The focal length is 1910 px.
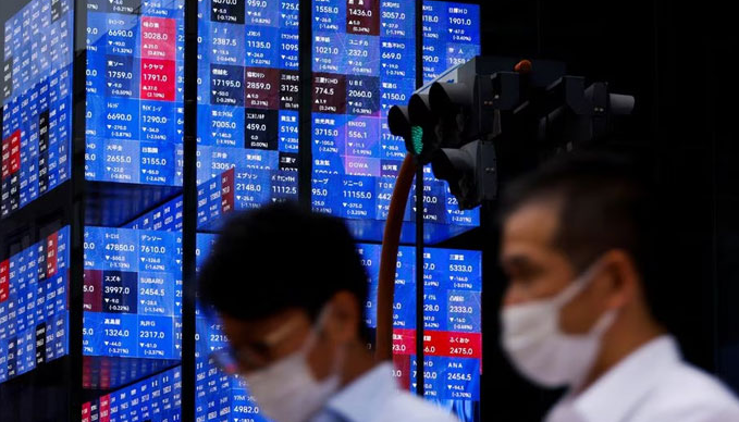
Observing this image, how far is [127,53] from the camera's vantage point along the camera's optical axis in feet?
43.3

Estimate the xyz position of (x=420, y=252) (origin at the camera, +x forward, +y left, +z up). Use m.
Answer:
(8.58, -0.23, -0.19)

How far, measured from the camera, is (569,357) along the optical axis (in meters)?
2.61

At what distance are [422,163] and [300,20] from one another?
248 inches

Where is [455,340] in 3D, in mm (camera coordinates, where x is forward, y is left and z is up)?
(13688, -615, -931)

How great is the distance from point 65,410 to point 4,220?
57.5 inches

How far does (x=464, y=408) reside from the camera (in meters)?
13.6

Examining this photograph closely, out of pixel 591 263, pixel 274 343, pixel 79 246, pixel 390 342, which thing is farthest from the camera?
pixel 79 246

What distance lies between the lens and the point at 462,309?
13.8 metres

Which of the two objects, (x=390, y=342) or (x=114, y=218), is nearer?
(x=390, y=342)

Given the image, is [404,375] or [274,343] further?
[404,375]

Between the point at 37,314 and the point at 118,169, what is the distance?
114 centimetres

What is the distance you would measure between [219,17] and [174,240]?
5.43ft

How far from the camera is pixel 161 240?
13.1m

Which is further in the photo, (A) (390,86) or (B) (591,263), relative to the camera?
(A) (390,86)

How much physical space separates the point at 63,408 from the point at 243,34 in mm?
2923

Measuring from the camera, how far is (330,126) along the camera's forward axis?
45.1 ft

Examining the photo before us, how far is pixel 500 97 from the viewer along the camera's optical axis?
744 centimetres

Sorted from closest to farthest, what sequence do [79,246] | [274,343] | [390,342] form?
1. [274,343]
2. [390,342]
3. [79,246]

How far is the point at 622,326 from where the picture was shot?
2.59 metres

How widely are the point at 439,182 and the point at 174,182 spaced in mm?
1915

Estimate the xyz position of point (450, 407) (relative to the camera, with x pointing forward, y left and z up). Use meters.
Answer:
(13.55, -0.57, -1.39)

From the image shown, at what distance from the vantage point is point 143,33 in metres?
13.3
